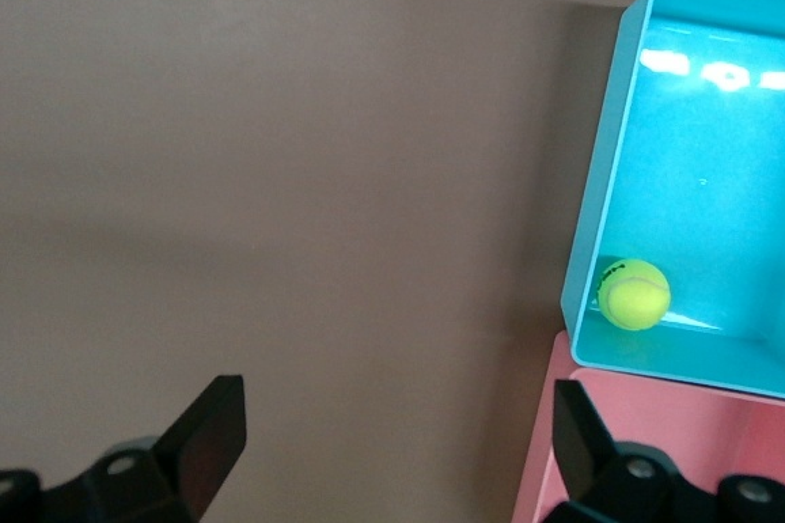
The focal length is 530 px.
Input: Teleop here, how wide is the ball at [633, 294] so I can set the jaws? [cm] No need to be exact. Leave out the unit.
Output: 7
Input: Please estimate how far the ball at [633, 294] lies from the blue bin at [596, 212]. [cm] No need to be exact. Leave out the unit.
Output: 9
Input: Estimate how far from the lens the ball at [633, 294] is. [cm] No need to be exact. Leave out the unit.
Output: 48
